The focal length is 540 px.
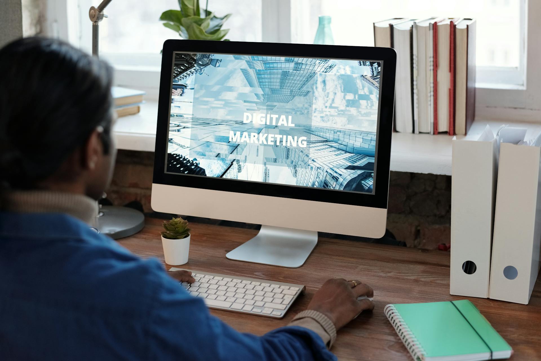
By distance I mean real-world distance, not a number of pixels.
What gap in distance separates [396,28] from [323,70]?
0.37 m

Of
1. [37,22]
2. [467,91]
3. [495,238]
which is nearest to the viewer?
[495,238]

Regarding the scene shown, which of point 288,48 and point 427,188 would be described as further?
point 427,188

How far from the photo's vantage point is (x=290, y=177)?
1.21 meters

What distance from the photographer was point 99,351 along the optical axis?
0.62m

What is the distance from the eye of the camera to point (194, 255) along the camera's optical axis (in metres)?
1.29

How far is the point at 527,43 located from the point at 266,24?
80 centimetres

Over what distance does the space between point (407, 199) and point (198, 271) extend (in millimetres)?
698

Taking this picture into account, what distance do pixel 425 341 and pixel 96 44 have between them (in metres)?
1.12

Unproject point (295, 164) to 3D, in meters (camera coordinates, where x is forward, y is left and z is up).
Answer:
(1.21, -0.06, 0.04)

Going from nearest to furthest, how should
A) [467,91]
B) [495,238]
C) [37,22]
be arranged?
[495,238]
[467,91]
[37,22]

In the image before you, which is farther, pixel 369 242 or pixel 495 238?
pixel 369 242

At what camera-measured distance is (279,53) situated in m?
1.21

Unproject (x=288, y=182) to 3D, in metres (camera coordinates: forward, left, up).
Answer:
(1.22, -0.04, 0.00)

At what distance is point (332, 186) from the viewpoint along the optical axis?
1186mm

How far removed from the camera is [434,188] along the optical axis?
1.53 metres

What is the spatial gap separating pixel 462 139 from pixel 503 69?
48cm

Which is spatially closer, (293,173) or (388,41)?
(293,173)

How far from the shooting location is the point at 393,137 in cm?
150

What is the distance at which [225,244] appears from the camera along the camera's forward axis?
1367mm

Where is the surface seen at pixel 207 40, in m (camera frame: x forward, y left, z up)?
(1.25, 0.15, 0.32)

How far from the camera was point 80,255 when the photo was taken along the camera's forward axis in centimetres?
64

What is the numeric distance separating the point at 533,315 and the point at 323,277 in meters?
0.41
